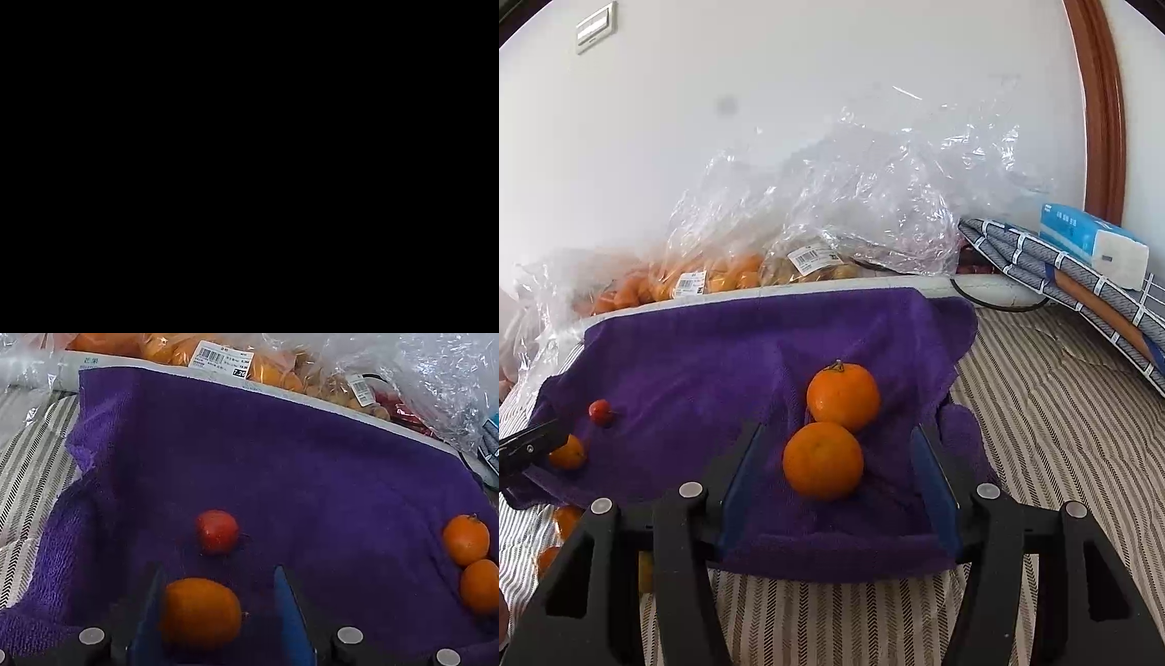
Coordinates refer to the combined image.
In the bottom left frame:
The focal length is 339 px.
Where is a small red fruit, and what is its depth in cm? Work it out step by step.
Position in the image: (218, 531)
Opposite edges: (218, 509), (218, 554)
Size in the image = 554 - 509 = 45 px
Actual size ≈ 2.2 cm
Distance from the camera = focal length × actual size / size in the image = 339 × 2.2 / 45 = 16.6 cm
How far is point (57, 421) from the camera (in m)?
0.229
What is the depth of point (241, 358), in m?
0.313
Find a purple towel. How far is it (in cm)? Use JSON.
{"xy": [281, 467], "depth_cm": 24.2}
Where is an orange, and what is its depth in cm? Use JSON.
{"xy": [201, 613], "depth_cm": 12.3}
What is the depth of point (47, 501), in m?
0.176
